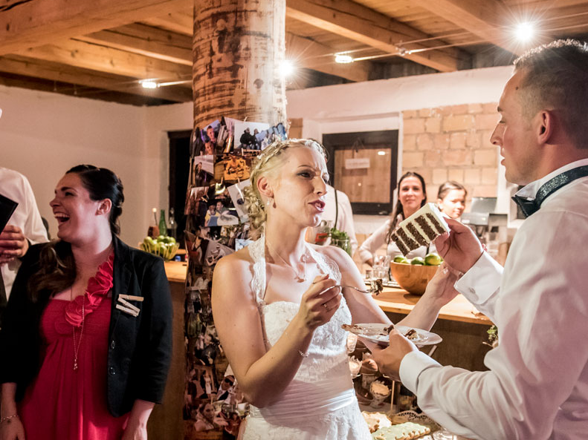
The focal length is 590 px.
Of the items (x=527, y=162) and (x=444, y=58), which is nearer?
(x=527, y=162)

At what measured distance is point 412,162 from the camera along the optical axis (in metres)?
6.34

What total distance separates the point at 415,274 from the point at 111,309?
1.42 m

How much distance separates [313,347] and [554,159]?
86cm

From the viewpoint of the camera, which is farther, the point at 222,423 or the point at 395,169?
the point at 395,169

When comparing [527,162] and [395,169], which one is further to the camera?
[395,169]

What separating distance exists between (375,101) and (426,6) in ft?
8.20

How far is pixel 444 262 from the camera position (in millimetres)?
1866

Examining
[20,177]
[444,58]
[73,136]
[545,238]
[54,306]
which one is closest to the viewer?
[545,238]

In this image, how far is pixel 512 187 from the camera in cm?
571

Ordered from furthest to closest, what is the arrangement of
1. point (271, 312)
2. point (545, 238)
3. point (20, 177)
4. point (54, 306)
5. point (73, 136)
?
point (73, 136) > point (20, 177) > point (54, 306) > point (271, 312) > point (545, 238)

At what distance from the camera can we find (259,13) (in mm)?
2474

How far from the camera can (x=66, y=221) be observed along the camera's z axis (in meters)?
2.28

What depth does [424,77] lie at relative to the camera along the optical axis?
6.24m

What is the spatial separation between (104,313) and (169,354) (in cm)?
30

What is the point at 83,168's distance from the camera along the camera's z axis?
2.42 m

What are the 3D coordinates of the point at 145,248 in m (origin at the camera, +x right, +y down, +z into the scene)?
(-1.20, 0.23, 4.67)

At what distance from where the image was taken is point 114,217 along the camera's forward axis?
2.43 meters

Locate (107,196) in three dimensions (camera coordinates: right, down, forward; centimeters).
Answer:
(-76, -9, 238)

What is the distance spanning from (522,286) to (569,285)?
8 centimetres

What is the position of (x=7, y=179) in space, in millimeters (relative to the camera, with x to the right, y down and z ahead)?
(-1471, -206, 2969)

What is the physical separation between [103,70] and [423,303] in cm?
533

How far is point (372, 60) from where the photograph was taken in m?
6.76
